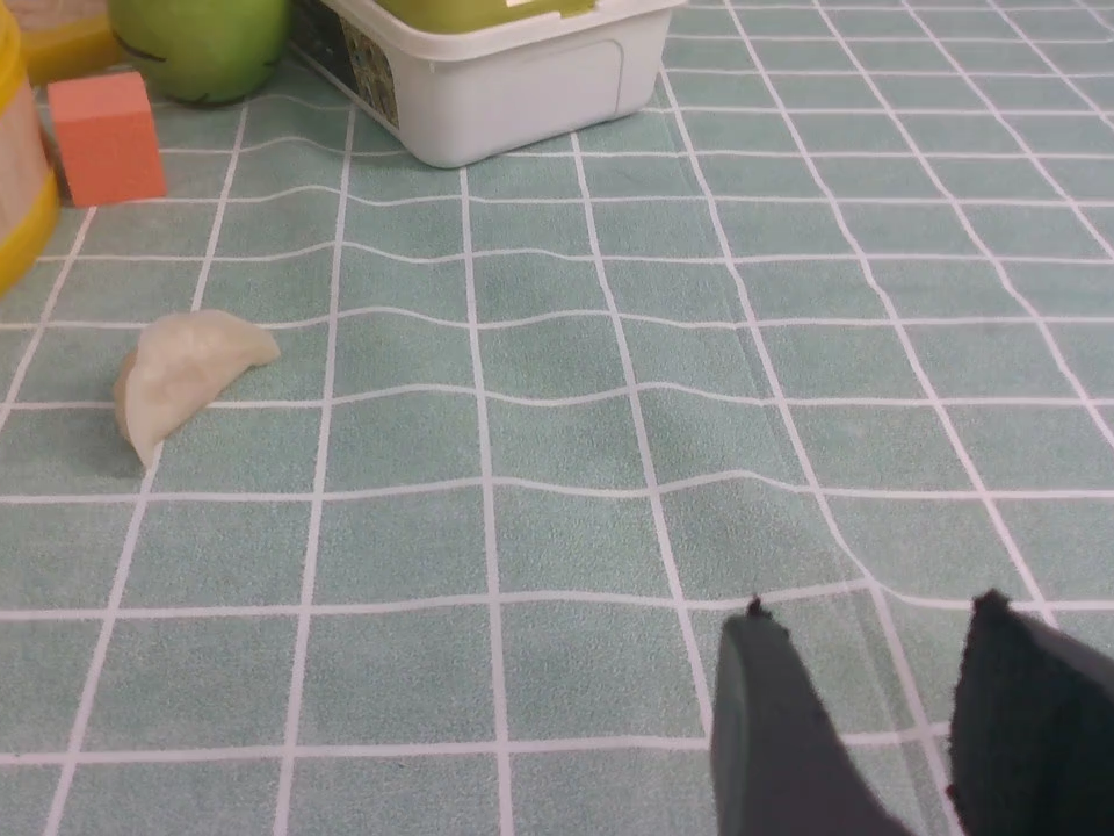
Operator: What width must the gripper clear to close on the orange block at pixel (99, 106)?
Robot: About 3.5 centimetres, judging by the image.
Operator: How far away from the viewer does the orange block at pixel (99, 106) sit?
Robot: Estimated at 39.0 centimetres.
